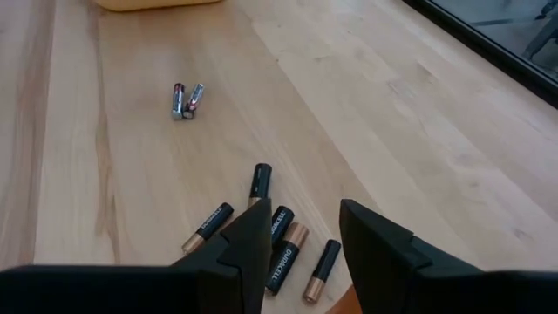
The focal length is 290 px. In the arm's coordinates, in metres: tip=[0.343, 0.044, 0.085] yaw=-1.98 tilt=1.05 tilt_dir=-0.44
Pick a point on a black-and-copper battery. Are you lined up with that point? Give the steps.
Black-and-copper battery: pixel (221, 214)
Spot straight below the gripper: (290, 282)
Gap right in the image ≈ -0.047 m
Gap up in the image ≈ 0.042 m
Image right, in the arm's axes = (cos(yaw), sin(yaw)) = (cos(-1.98), sin(-1.98)) = (-0.398, -0.917)
Image up, in the arm's axes = (-sin(yaw), cos(yaw)) = (0.917, -0.398)
Move = gap right * image right + gap up * image up = -0.047 * (-0.398, -0.917) + 0.042 * (0.917, -0.398) = (0.057, 0.026) m
New position = tip + move = (0.343, 0.044) + (0.057, 0.026) = (0.400, 0.070) m
Length of the move = sqrt(0.057^2 + 0.026^2) = 0.063 m
Lined up (within 0.02 m)? 0.063 >= 0.02, so no
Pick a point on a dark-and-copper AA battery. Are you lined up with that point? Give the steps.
Dark-and-copper AA battery: pixel (285, 254)
Spot straight below the gripper: (290, 282)
Gap right in the image ≈ -0.003 m
Gap up in the image ≈ 0.015 m
Image right, in the arm's axes = (cos(yaw), sin(yaw)) = (cos(-1.98), sin(-1.98)) = (-0.398, -0.917)
Image up, in the arm's axes = (-sin(yaw), cos(yaw)) = (0.917, -0.398)
Move = gap right * image right + gap up * image up = -0.003 * (-0.398, -0.917) + 0.015 * (0.917, -0.398) = (0.015, -0.003) m
New position = tip + move = (0.343, 0.044) + (0.015, -0.003) = (0.358, 0.041) m
Length of the move = sqrt(0.015^2 + (-0.003)^2) = 0.015 m
Lined up (within 0.02 m)? 0.015 < 0.02, so yes
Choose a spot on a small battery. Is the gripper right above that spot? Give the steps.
Small battery: pixel (179, 86)
Spot straight below the gripper: (290, 282)
Gap right in the image ≈ -0.105 m
Gap up in the image ≈ 0.174 m
Image right, in the arm's axes = (cos(yaw), sin(yaw)) = (cos(-1.98), sin(-1.98)) = (-0.398, -0.917)
Image up, in the arm's axes = (-sin(yaw), cos(yaw)) = (0.917, -0.398)
Move = gap right * image right + gap up * image up = -0.105 * (-0.398, -0.917) + 0.174 * (0.917, -0.398) = (0.201, 0.027) m
New position = tip + move = (0.343, 0.044) + (0.201, 0.027) = (0.544, 0.071) m
Length of the move = sqrt(0.201^2 + 0.027^2) = 0.203 m
Lined up (within 0.02 m)? 0.203 >= 0.02, so no
